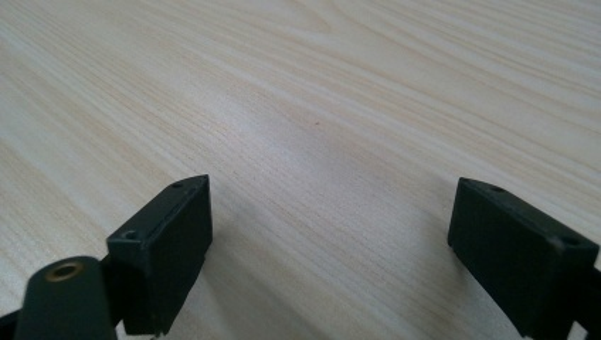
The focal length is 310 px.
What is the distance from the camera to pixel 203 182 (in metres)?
0.084

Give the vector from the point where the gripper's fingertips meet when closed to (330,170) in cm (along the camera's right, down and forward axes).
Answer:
(0.3, -0.8, 0.5)

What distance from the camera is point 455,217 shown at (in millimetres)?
87

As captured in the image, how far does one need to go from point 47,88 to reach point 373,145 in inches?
5.82

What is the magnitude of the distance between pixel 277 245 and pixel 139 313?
5.0 centimetres

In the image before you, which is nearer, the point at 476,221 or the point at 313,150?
the point at 476,221

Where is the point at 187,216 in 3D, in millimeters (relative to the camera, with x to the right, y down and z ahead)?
(-26, 11, 73)

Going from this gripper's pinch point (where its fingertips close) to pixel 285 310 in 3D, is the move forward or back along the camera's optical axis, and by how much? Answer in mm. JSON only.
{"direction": "back", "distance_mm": 18}

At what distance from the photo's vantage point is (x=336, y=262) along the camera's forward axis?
0.332 ft

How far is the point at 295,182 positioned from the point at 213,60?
76mm

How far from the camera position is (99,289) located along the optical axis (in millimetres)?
50

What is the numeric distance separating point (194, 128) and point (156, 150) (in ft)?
0.057

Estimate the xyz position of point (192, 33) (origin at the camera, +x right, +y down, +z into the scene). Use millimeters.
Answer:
(-54, -70, 155)

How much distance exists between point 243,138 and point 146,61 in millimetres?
67

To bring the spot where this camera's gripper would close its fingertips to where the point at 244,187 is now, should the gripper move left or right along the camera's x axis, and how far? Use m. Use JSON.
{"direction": "left", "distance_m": 0.029}

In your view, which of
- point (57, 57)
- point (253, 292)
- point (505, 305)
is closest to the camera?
point (505, 305)

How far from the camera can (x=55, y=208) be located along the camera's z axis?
0.366 ft

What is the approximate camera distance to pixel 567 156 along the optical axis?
11.8cm

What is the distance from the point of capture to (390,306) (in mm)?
95

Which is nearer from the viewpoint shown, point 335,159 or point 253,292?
point 253,292

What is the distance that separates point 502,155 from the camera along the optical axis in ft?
0.390

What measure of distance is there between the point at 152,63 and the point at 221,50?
0.033 meters

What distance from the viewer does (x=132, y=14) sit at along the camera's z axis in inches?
6.40

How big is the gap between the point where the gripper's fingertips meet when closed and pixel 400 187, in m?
0.028

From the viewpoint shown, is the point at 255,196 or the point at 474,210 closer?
the point at 474,210

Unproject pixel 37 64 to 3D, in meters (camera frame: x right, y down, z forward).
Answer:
(-0.126, -0.051, 0.147)

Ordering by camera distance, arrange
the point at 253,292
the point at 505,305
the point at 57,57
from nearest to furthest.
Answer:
the point at 505,305 < the point at 253,292 < the point at 57,57
